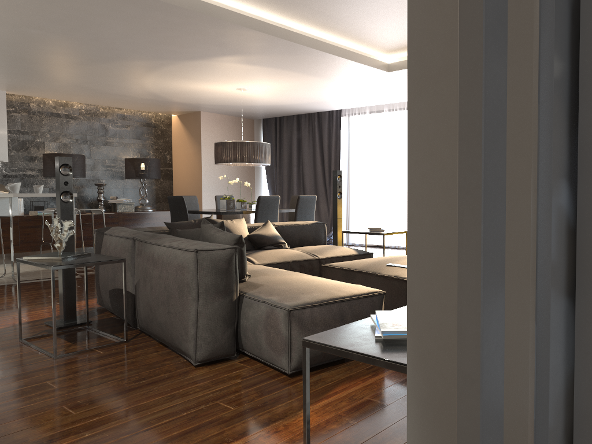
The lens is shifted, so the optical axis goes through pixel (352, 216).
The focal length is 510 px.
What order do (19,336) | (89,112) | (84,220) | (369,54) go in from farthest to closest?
(89,112)
(84,220)
(369,54)
(19,336)

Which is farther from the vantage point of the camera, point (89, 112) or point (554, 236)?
point (89, 112)

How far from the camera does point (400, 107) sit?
8956 millimetres

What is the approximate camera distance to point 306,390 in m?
1.49

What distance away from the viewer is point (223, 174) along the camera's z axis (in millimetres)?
9739

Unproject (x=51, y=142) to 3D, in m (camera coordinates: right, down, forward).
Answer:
(-4.87, -1.21, 8.24)

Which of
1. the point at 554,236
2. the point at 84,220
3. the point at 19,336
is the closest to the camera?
the point at 554,236

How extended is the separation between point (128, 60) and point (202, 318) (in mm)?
4075

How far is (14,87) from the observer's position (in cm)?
719

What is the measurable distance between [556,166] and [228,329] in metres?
2.57

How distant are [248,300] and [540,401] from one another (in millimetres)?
2467

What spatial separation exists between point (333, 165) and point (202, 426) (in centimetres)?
766

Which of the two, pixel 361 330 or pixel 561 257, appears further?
pixel 361 330

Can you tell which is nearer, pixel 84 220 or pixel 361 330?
pixel 361 330

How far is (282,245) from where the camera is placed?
4973mm

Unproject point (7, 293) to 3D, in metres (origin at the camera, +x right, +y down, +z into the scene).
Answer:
(-3.43, 0.77, 5.06)

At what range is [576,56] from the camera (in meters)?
0.77

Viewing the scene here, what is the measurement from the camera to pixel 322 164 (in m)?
9.81

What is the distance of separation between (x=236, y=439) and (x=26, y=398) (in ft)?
3.92

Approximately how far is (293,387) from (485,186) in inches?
90.0

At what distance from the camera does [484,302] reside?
1.78 feet

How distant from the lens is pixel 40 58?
565 cm

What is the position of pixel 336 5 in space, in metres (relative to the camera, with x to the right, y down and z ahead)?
(-0.14, -1.91, 4.60)
